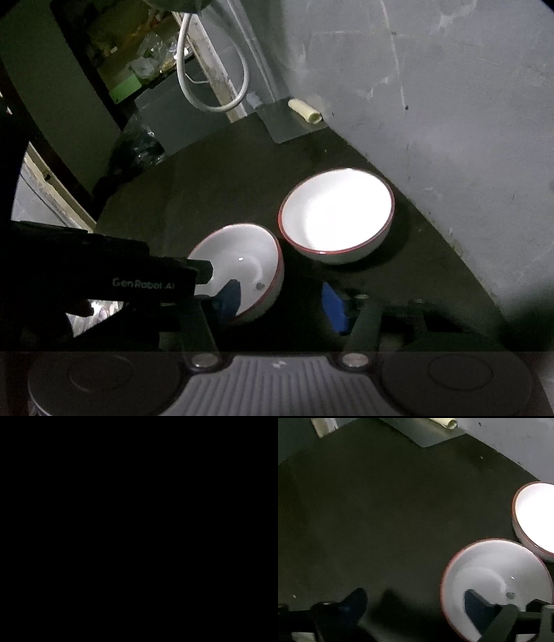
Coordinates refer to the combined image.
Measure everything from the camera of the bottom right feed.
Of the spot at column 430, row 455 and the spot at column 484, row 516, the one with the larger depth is the spot at column 430, row 455.
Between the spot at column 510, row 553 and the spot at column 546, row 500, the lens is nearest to the spot at column 510, row 553.
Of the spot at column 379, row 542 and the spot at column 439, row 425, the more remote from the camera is the spot at column 439, row 425.
